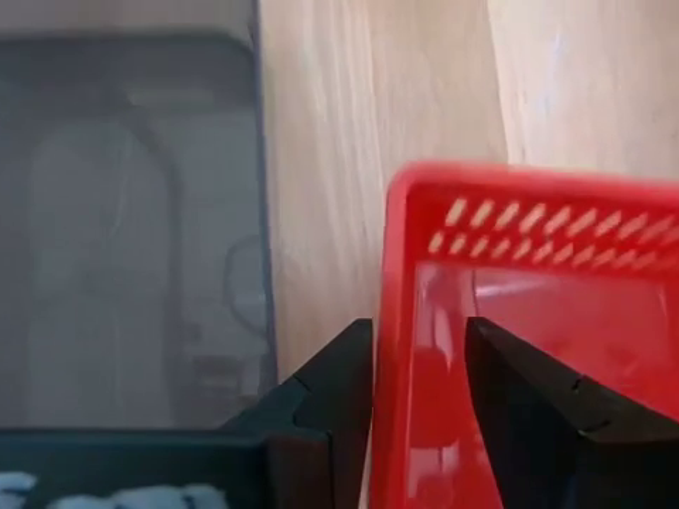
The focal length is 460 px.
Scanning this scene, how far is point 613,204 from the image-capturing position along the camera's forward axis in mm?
104

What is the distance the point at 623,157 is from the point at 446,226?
88 millimetres

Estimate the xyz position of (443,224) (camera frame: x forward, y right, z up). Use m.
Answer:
(0.123, 0.028, 0.008)

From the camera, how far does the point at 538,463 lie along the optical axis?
6.7 centimetres

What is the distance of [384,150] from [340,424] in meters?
0.117

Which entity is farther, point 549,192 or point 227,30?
point 227,30

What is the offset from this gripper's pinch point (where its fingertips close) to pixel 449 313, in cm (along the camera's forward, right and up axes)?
(3.7, 1.6, 0.1)

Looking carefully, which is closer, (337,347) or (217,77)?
(337,347)

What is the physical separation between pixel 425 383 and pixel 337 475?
0.280ft

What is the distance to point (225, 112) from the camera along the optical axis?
165 millimetres

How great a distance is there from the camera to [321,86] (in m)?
0.166

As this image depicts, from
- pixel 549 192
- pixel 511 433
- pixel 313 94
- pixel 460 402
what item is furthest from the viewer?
pixel 313 94

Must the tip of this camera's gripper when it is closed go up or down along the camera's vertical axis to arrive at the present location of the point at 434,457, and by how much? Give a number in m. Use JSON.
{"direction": "down", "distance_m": 0.043}

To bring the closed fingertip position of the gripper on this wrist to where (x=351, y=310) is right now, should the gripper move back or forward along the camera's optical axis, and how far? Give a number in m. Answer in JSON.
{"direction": "forward", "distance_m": 0.045}

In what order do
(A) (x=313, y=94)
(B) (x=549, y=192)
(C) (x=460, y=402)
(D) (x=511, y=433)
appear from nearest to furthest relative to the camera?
(D) (x=511, y=433) < (B) (x=549, y=192) < (C) (x=460, y=402) < (A) (x=313, y=94)

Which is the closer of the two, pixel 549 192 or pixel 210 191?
pixel 549 192

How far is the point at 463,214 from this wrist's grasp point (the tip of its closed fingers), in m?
0.034

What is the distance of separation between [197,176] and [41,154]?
53 mm

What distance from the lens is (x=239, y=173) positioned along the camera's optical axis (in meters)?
0.161

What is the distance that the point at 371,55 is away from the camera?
16.8 cm

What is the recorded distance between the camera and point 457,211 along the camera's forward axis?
116 mm

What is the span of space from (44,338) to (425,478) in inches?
5.05

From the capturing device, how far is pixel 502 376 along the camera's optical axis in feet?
0.261

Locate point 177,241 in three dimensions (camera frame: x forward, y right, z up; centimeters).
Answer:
(15.8, -5.4, 0.4)

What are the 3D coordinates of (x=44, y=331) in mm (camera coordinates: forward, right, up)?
(153, -94, -25)

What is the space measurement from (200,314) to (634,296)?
0.475 ft

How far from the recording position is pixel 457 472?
0.138m
